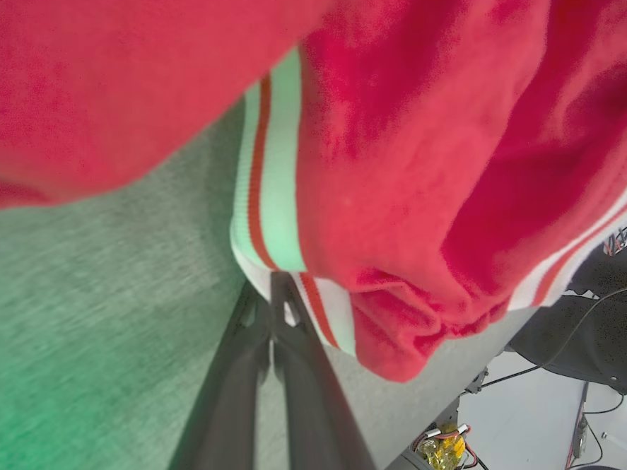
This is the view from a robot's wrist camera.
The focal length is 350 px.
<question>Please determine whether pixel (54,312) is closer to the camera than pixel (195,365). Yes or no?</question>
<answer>yes</answer>
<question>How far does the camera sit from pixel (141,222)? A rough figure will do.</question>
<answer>0.08 meters</answer>
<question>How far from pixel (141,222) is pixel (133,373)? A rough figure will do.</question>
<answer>0.04 meters</answer>
